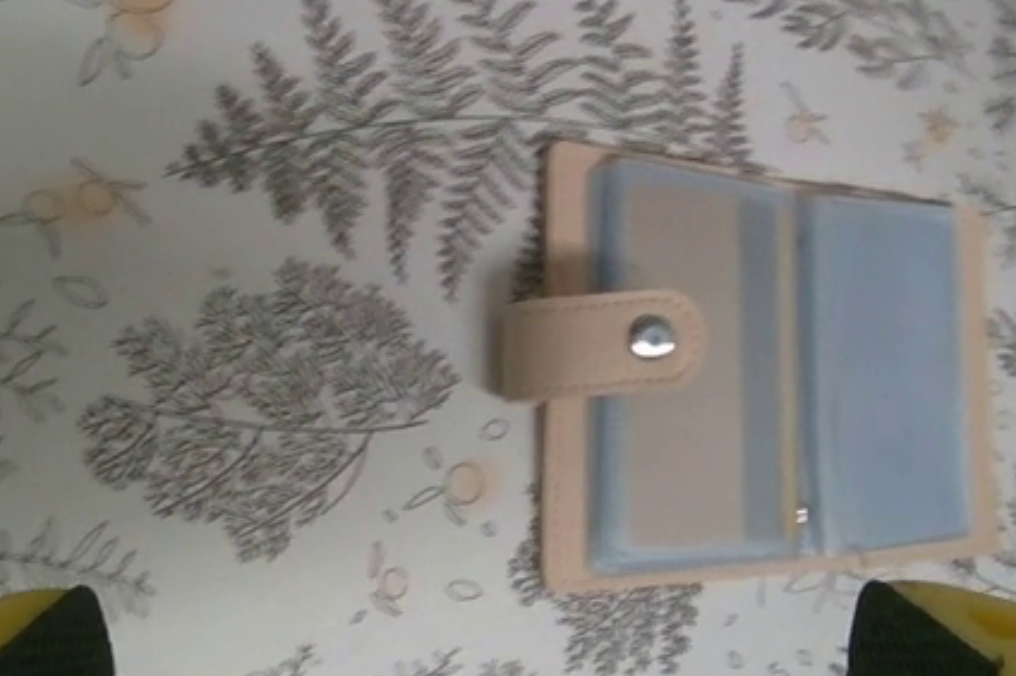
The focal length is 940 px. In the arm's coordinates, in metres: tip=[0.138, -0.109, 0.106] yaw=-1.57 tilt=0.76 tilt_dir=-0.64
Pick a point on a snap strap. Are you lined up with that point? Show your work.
Snap strap: pixel (609, 343)
Spot straight below the gripper: (225, 532)
Error right in the image ≈ 0.072 m
Error up in the image ≈ 0.036 m
Image right, in the arm's axes = (cos(yaw), sin(yaw)) = (cos(-1.57), sin(-1.57)) = (0.001, -1.000)
Image up, in the arm's axes = (-sin(yaw), cos(yaw)) = (1.000, 0.001)
Move = error right × image right + error up × image up = 0.072 × (0.001, -1.000) + 0.036 × (1.000, 0.001) = (0.036, -0.072) m
New position = tip + move = (0.138, -0.109) + (0.036, -0.072) = (0.174, -0.181) m
Distance to move = √(0.036² + (-0.072)²) = 0.080 m
Lined up (within 0.02 m)? 0.080 ≥ 0.02, so no
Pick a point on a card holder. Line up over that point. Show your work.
Card holder: pixel (765, 370)
Spot straight below the gripper: (225, 532)
Error right in the image ≈ 0.135 m
Error up in the image ≈ 0.032 m
Image right, in the arm's axes = (cos(yaw), sin(yaw)) = (cos(-1.57), sin(-1.57)) = (0.001, -1.000)
Image up, in the arm's axes = (-sin(yaw), cos(yaw)) = (1.000, 0.001)
Move = error right × image right + error up × image up = 0.135 × (0.001, -1.000) + 0.032 × (1.000, 0.001) = (0.032, -0.135) m
New position = tip + move = (0.138, -0.109) + (0.032, -0.135) = (0.170, -0.244) m
Distance to move = √(0.032² + (-0.135)²) = 0.139 m
Lined up before the move (within 0.02 m)? 0.139 ≥ 0.02, so no
